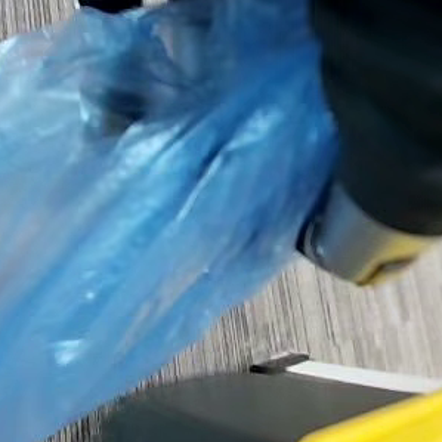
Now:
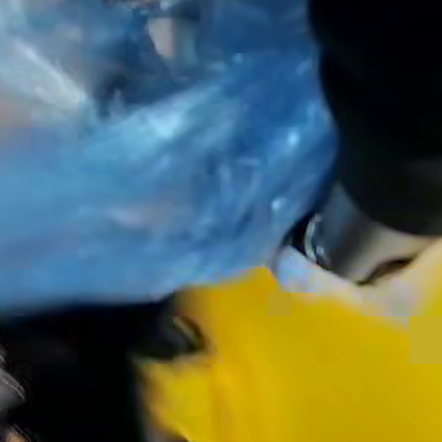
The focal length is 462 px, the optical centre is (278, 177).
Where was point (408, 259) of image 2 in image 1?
on the gripper
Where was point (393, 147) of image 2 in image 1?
on the gripper
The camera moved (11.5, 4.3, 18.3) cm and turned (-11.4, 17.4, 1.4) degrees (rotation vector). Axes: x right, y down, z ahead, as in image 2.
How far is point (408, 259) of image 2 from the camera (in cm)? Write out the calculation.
Same point in image 1: it moves with the camera, so can't triangulate
Depth ≈ 10.1 cm
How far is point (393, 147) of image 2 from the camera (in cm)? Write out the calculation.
Same point in image 1: it moves with the camera, so can't triangulate
Depth ≈ 7.0 cm
